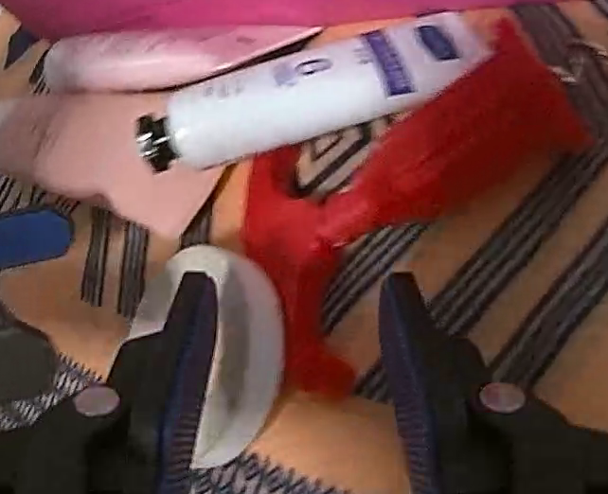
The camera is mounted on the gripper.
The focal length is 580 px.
The surface at column 130, row 446 vs the surface at column 307, row 449: is the first one nearer the camera? Yes
Could you estimate how far the surface at column 552, row 259 is from the camera in inches? A rough figure will do. Use a full sentence. The photo places the surface at column 552, row 259 at a depth of 5 inches.
The surface at column 361, row 124 or the surface at column 566, row 341, which one's closer? Use a full sentence. Weighing the surface at column 566, row 341 against the surface at column 361, row 124 for camera distance, the nearer is the surface at column 566, row 341.
Which is closest to the camera between the surface at column 508, row 275 and the surface at column 379, row 236? Use a full sentence. Between the surface at column 508, row 275 and the surface at column 379, row 236, the one that comes first in depth is the surface at column 508, row 275.
